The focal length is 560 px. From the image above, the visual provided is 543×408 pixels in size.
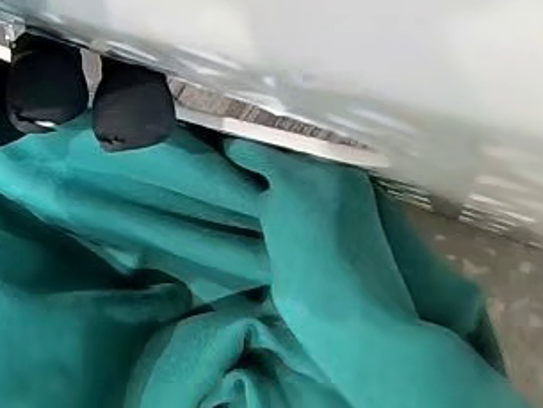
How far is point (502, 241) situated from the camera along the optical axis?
0.501 ft

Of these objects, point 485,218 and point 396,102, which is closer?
point 396,102

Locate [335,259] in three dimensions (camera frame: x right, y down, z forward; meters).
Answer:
(0.011, 0.010, 0.112)

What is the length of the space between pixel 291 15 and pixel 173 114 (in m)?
0.045

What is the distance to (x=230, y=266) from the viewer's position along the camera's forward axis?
116mm

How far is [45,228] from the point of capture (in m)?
0.110

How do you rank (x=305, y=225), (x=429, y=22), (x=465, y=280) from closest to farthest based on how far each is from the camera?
(x=429, y=22), (x=305, y=225), (x=465, y=280)

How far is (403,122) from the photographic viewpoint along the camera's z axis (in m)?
0.067

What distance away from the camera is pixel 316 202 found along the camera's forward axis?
0.368 feet

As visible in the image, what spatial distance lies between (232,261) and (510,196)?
50 mm

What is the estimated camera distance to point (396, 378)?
0.111m

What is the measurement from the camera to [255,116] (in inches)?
4.07

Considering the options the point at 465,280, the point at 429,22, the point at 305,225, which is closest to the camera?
the point at 429,22

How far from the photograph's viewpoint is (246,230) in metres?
0.117

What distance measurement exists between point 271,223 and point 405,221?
3.1 cm

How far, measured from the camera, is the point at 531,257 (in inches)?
6.17

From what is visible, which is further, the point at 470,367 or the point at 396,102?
the point at 470,367

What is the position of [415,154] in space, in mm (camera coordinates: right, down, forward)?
(20, -7, 85)

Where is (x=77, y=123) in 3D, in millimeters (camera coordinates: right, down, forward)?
(-38, -16, 106)

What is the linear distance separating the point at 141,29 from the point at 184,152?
0.046 metres

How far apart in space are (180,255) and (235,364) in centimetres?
2.3
